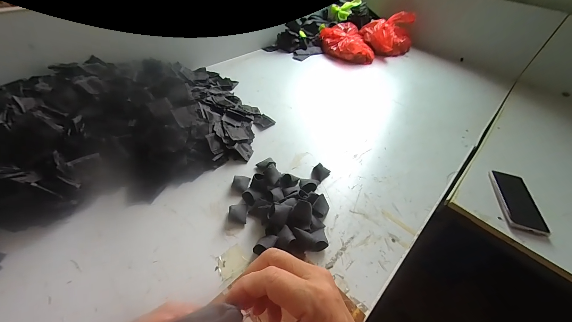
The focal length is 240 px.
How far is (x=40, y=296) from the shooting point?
368 millimetres

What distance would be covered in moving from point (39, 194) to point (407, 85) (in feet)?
3.528

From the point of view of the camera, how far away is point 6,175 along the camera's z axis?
396 mm

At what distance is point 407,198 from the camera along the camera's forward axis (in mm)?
540

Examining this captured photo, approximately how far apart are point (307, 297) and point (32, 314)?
0.454 metres

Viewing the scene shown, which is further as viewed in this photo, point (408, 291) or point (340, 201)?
point (408, 291)

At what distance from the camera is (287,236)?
420 millimetres

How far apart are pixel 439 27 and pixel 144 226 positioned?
1.307 m

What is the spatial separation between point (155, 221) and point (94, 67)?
45.1 cm

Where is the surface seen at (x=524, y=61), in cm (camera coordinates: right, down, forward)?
(87.0, -36.2, 88.1)

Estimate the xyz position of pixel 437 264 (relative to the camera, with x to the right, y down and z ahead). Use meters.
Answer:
(0.489, 0.335, 0.780)

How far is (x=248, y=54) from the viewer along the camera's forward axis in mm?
999

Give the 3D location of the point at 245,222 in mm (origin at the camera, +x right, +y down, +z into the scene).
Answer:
(-79, 119, 469)

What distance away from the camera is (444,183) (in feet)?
1.903

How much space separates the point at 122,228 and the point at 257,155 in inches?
12.33

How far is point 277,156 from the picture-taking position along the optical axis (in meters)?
0.610

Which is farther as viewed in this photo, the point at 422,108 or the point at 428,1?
the point at 428,1

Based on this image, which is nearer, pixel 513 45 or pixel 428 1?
pixel 513 45

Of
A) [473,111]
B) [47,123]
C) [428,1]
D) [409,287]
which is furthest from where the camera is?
[428,1]

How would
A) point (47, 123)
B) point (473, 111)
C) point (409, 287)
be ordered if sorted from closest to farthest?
point (47, 123), point (473, 111), point (409, 287)

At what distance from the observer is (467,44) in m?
0.974

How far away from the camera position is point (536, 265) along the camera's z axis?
0.492 meters

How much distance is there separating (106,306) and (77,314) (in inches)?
1.48
